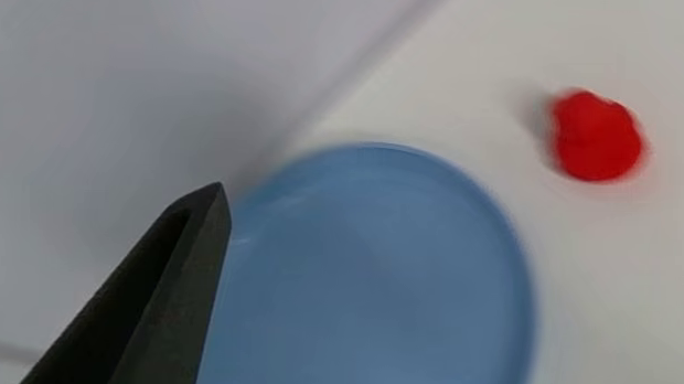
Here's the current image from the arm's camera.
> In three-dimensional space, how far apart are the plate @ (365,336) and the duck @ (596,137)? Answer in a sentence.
It comes to 0.159 m.
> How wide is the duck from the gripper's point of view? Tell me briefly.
Looks like 0.049 m.
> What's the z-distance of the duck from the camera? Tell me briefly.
About 0.354 m from the camera.
